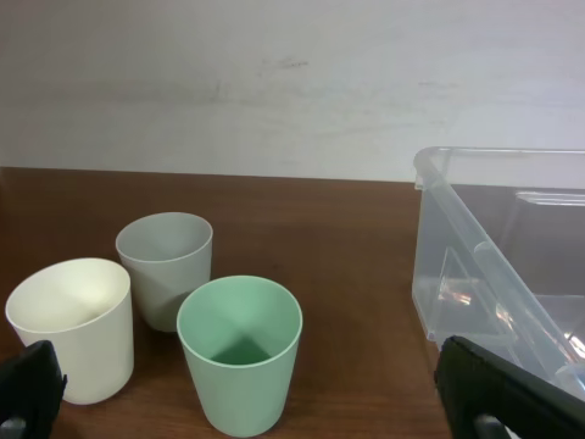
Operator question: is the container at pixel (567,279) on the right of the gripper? Yep
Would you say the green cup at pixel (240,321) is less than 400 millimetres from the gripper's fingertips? Yep
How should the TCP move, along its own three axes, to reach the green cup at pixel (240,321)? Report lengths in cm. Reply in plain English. In gripper coordinates, the offset from the fingertips to the green cup at pixel (240,321) is 0.9 centimetres left, 12.0 centimetres down and 15.5 centimetres forward.
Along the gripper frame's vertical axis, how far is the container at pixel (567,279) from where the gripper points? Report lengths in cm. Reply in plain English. For the arm to point straight at the container at pixel (567,279), its up/down shift in the gripper's frame is 13.2 centimetres down.
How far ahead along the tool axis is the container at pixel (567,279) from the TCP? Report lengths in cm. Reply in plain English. The gripper's remaining advance to be level with the container at pixel (567,279) is 22.5 centimetres.
